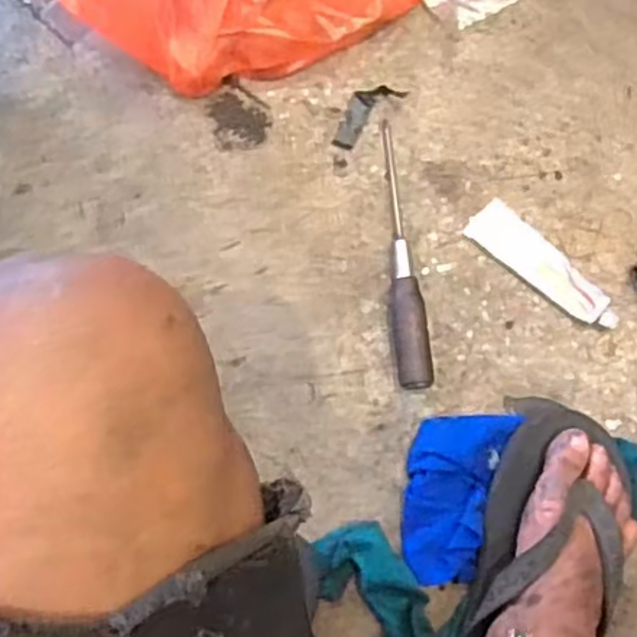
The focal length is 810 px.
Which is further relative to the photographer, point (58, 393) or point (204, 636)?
point (204, 636)

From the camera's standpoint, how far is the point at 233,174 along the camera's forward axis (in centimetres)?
66.4

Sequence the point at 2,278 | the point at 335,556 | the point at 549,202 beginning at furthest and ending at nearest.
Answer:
the point at 549,202, the point at 335,556, the point at 2,278

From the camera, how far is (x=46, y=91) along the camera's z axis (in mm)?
668

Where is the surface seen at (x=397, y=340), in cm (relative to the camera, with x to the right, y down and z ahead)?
(6.3, 1.7, 62.7)

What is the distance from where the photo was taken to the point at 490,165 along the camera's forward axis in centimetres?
66.6

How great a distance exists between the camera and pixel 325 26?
0.643 meters

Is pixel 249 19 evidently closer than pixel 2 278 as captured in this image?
No

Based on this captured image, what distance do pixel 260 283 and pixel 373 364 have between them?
0.360 ft

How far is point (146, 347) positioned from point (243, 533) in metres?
0.079

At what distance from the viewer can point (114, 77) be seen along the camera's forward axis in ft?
2.194

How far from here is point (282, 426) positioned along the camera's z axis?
25.01 inches

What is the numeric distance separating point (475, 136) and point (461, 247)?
0.311 ft

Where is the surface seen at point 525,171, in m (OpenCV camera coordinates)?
(0.172, -0.122, 0.664)

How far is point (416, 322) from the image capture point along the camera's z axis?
62.3 cm

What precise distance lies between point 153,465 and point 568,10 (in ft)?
1.922

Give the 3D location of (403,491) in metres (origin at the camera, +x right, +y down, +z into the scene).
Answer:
(0.067, 0.136, 0.622)

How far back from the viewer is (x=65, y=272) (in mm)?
275

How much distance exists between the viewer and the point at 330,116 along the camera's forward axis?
66.7cm

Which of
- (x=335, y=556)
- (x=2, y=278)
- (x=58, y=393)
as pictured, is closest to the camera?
(x=58, y=393)

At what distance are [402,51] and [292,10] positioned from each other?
0.094 m

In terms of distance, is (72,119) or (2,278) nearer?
(2,278)

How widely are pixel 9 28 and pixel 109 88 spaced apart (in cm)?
9.0
